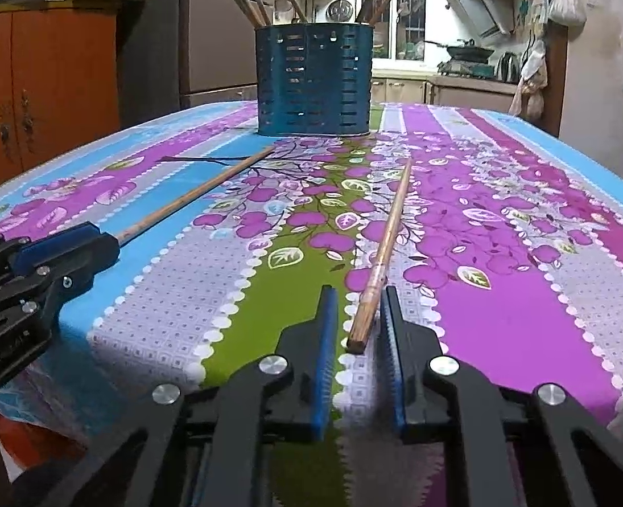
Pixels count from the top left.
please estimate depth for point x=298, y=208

About 0.220m.

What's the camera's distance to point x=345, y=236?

About 0.188m.

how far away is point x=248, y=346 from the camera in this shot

About 0.120m.

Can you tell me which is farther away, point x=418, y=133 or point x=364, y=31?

Point x=418, y=133.

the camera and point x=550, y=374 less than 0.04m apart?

No.

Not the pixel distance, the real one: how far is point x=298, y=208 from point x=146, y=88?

About 1.067m.

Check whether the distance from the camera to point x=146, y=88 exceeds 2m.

No.

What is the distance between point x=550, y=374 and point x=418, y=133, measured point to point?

About 0.396m.

